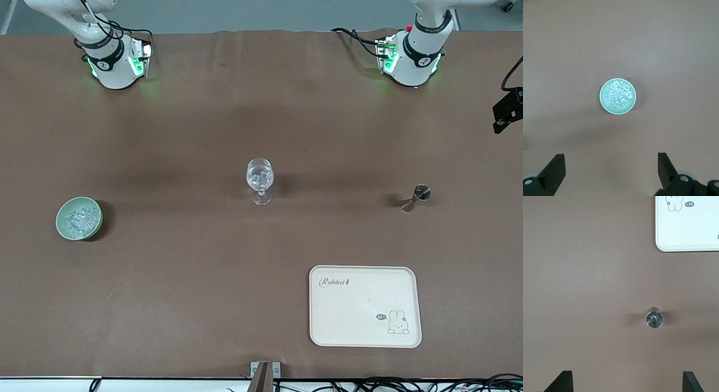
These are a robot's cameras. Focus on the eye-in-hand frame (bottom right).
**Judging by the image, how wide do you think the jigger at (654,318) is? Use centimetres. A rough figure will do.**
5 cm.

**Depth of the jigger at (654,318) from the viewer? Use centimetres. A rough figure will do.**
51 cm.

